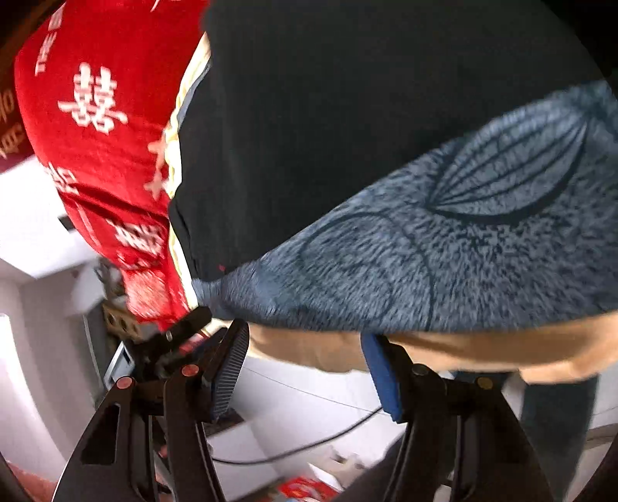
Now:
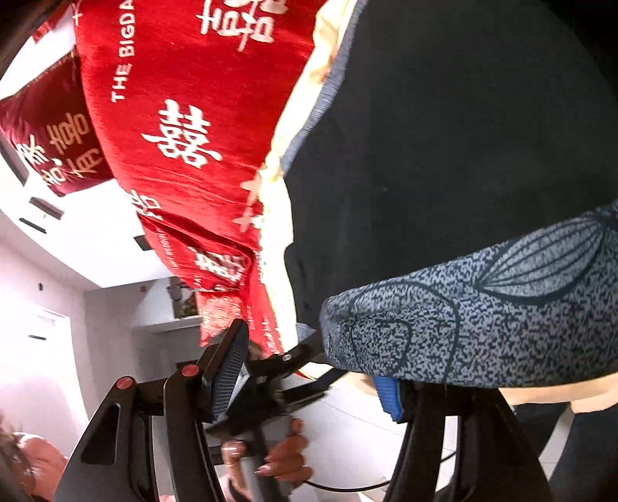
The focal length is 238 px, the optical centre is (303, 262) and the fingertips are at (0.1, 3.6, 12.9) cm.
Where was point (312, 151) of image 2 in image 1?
[203, 101]
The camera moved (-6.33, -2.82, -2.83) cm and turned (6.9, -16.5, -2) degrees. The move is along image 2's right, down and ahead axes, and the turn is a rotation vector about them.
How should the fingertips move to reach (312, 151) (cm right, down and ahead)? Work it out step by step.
Same point in image 1: (203, 101)
Lens distortion: too large to triangulate
Depth: about 30.1 cm
Right of the camera: about 1.2 cm
Down from the camera: about -15.2 cm
Offset = (right, down, depth) - fingertips = (1.2, -15.2, 30.1) - (0.1, 3.6, 12.9) = (1.1, -18.8, 17.2) cm
Would the fingertips close on that exact spot? no
